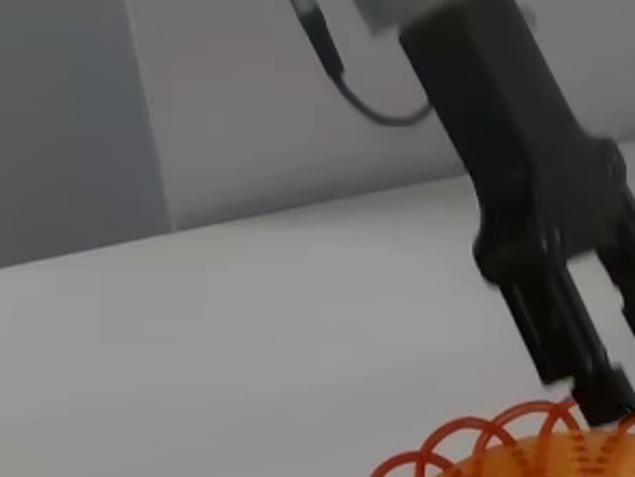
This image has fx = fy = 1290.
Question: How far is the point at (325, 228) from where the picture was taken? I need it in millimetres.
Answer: 836 mm

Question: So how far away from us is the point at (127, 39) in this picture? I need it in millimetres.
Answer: 1208 mm

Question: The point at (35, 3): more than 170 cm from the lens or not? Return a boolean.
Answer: false

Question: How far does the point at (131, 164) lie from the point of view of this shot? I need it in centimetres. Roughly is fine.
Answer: 125 cm

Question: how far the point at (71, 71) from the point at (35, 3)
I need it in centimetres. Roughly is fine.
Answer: 7 cm

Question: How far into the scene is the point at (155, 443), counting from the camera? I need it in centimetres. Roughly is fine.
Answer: 59 cm

